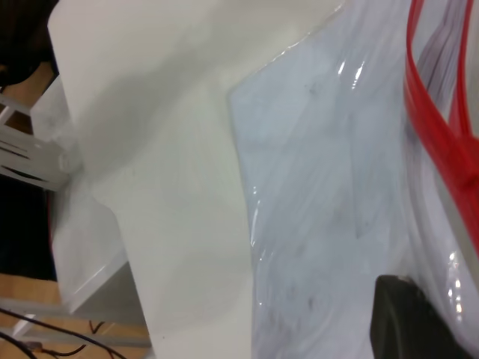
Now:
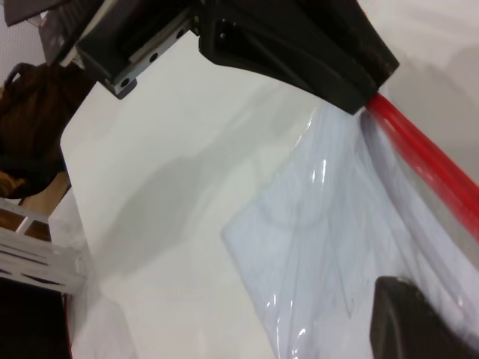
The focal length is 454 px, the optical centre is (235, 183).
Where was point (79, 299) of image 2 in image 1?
[62, 197]
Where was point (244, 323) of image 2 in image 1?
[252, 246]
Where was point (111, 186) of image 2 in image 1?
[105, 79]
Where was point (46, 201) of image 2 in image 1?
[27, 92]
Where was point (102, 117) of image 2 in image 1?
out of view
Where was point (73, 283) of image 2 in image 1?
[56, 180]
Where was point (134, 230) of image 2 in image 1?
[130, 132]
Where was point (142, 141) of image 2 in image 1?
[143, 30]
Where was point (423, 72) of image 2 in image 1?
out of view
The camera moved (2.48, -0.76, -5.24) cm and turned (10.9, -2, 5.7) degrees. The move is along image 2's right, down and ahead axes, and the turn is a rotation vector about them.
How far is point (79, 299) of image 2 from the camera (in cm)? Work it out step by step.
Same point in image 1: (62, 197)
Lens distortion: small
Without the rotation = (62, 197) rotated by (-10.9, 2, -5.7) degrees = (82, 301)
Disparity in x = 82 - 79 = 3 px, too small to triangulate
Estimated depth: about 118.4 cm
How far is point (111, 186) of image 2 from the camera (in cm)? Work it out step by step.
Same point in image 1: (105, 79)
Lens distortion: small
Without the rotation = (105, 79) rotated by (-10.9, 2, -5.7) degrees = (120, 180)
Disparity in x = 120 - 111 = 9 px, too small to triangulate
Estimated depth: about 60.5 cm
